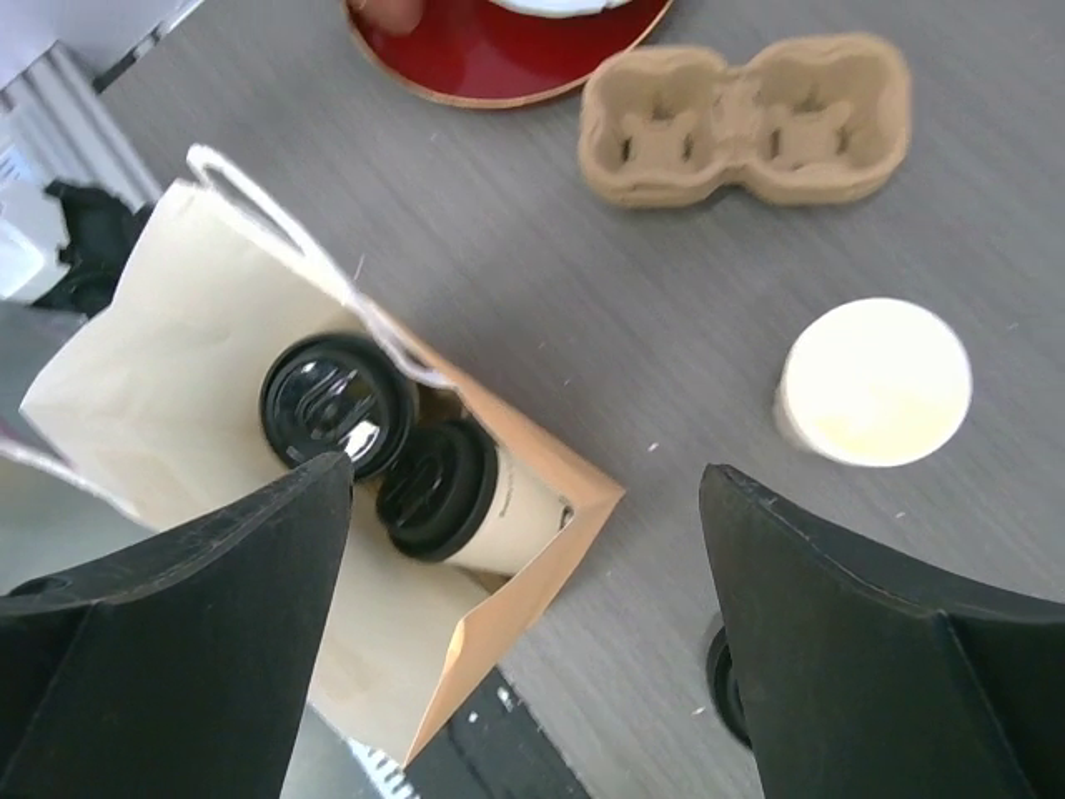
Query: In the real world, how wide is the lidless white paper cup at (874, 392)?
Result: ~0.090 metres
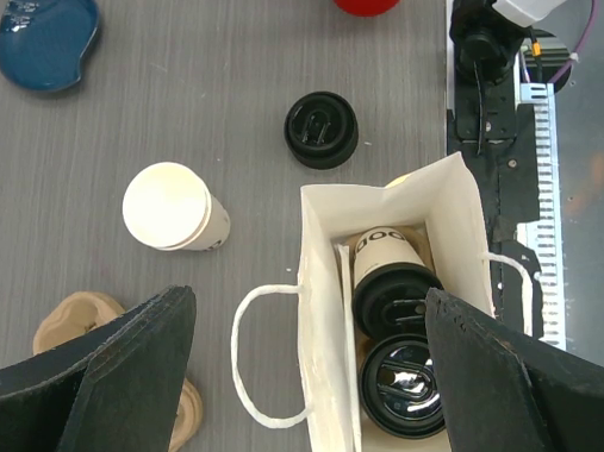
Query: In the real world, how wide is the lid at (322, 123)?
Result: ~0.085 metres
